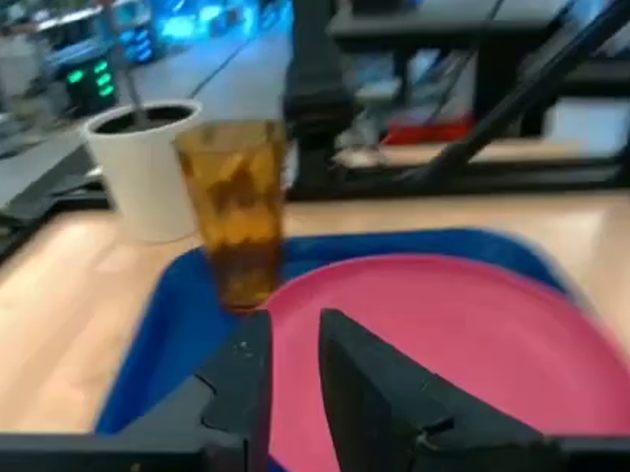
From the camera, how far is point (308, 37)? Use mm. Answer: I'd say 585 millimetres.
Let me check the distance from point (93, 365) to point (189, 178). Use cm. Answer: They're about 17.9 centimetres apart.
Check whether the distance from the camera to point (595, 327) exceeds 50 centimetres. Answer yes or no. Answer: no
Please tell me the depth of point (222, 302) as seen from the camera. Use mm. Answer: I'd say 446 millimetres.
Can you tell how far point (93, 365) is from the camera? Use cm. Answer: That's 39.9 centimetres.
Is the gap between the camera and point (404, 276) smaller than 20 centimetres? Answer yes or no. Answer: no
